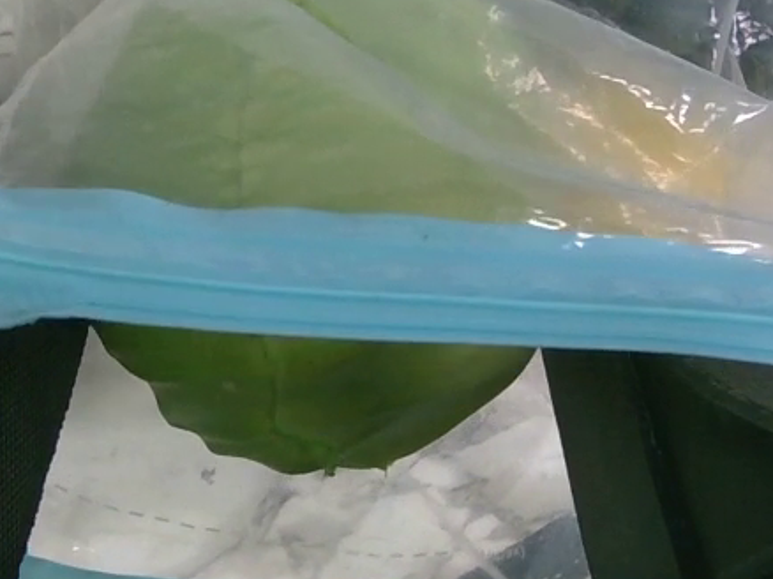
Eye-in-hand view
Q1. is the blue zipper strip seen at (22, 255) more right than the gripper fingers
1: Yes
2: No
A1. 2

